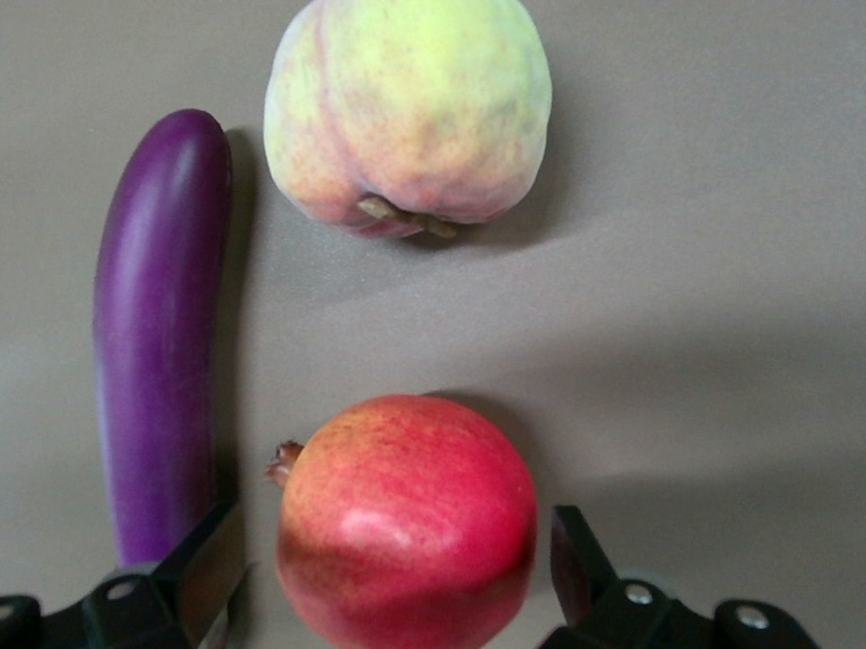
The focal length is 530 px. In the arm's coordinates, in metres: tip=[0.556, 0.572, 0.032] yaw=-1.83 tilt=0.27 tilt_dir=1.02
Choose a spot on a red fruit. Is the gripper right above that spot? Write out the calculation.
Red fruit: pixel (406, 521)
Where the gripper would land: (401, 517)
Gap right in the image ≈ 0.013 m
Gap up in the image ≈ 0.014 m
Image right, in the arm's axes = (cos(yaw), sin(yaw)) = (cos(-1.83), sin(-1.83)) = (-0.256, -0.967)
Image up, in the arm's axes = (-sin(yaw), cos(yaw)) = (0.967, -0.256)
Move = gap right · image right + gap up · image up = 0.013 · (-0.256, -0.967) + 0.014 · (0.967, -0.256) = (0.010, -0.016) m
Target = tip + move = (0.556, 0.572) + (0.010, -0.016) = (0.566, 0.556) m
Distance to move = √(0.010² + (-0.016)²) = 0.019 m
Lined up (within 0.02 m)? 0.019 < 0.02, so yes
